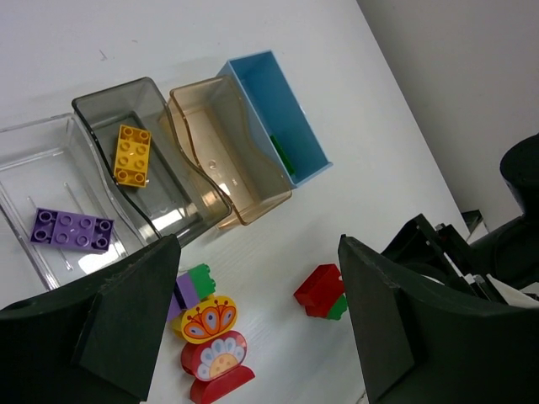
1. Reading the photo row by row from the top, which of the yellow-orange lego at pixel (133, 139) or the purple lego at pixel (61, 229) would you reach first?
the yellow-orange lego
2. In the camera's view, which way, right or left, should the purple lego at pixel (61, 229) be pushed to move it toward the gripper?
right
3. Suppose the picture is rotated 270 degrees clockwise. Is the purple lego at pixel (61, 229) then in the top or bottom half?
bottom
